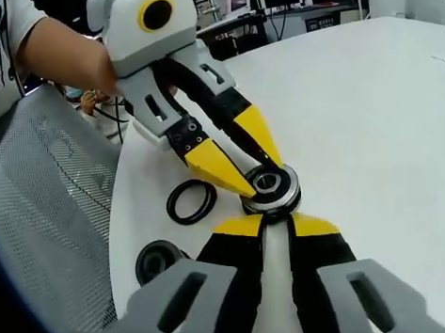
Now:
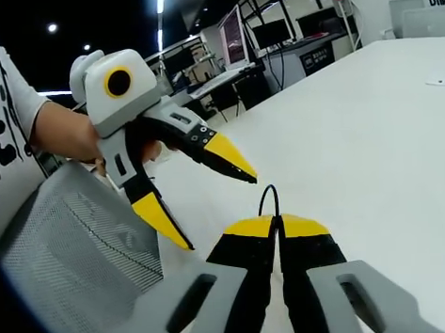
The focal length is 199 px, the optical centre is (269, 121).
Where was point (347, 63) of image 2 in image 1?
[355, 28]
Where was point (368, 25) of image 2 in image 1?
[380, 5]
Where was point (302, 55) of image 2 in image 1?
[308, 19]
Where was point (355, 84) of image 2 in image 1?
[358, 44]
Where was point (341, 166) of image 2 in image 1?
[332, 113]
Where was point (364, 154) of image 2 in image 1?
[360, 105]
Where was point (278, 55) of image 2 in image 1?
[282, 16]
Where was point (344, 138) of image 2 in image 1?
[339, 87]
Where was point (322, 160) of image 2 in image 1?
[310, 104]
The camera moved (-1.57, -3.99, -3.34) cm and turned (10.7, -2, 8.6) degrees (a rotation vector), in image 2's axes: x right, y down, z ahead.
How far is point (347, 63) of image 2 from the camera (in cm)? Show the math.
Same point in image 1: (355, 28)
Lens distortion: too large to triangulate
Estimated depth ≈ 70.7 cm
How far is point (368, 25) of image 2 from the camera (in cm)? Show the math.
Same point in image 1: (380, 5)
Lens distortion: too large to triangulate
Estimated depth ≈ 209.4 cm
